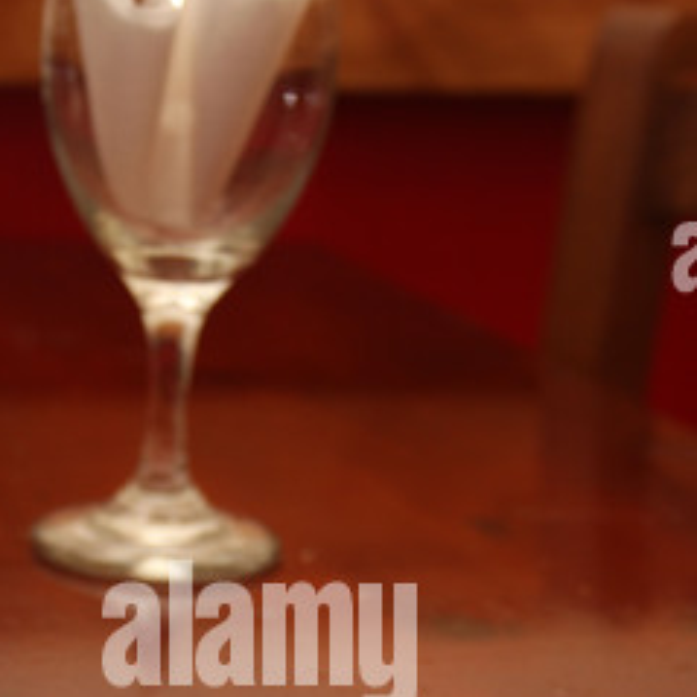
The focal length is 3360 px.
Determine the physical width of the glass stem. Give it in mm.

11 millimetres

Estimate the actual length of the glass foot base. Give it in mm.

68 millimetres

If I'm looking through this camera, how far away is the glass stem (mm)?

938 millimetres

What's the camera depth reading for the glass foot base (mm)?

930 millimetres

